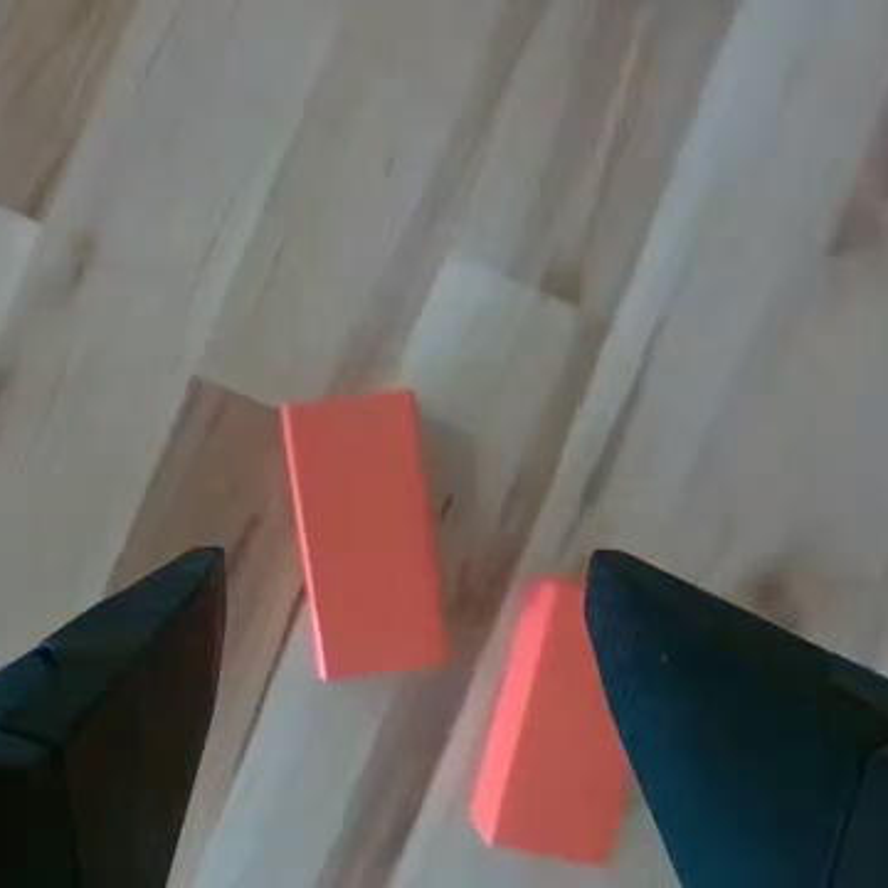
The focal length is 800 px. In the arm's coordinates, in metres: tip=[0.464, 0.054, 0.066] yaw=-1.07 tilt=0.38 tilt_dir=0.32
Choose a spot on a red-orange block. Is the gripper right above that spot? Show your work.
Red-orange block: at (351, 435)
Where the gripper would land: (376, 548)
Offset right in the picture ≈ -0.005 m
Offset up in the picture ≈ 0.023 m
Picture right, in the arm's axes = (cos(yaw), sin(yaw)) = (cos(-1.07), sin(-1.07)) = (0.480, -0.877)
Picture up, in the arm's axes = (-sin(yaw), cos(yaw)) = (0.877, 0.480)
Move = offset right × picture right + offset up × picture up = -0.005 × (0.480, -0.877) + 0.023 × (0.877, 0.480) = (0.018, 0.015) m
New position = tip + move = (0.464, 0.054) + (0.018, 0.015) = (0.482, 0.069) m
Length of the move = √(0.018² + 0.015²) = 0.023 m
Lined up (within 0.02 m)? 0.023 ≥ 0.02, so no
